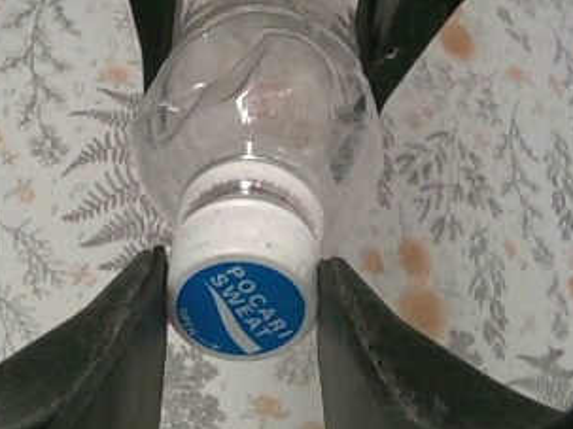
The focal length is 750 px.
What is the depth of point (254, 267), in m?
0.14
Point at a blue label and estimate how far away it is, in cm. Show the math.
Position in the image: (237, 307)
Opposite edges: (176, 309), (305, 309)
Size in the image = 305 - 176 = 129 px
Real size ≈ 2.4 cm
Depth = focal length · real size / size in the image = 750 · 2.4 / 129 = 14.0 cm
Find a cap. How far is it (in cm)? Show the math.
Position in the image: (244, 254)
Opposite edges: (238, 358), (245, 195)
Size in the image = √((245 - 238)² + (358 - 195)²) = 163 px
Real size ≈ 3.2 cm
Depth = focal length · real size / size in the image = 750 · 3.2 / 163 = 14.7 cm
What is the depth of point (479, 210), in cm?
60.4
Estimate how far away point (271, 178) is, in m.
0.16
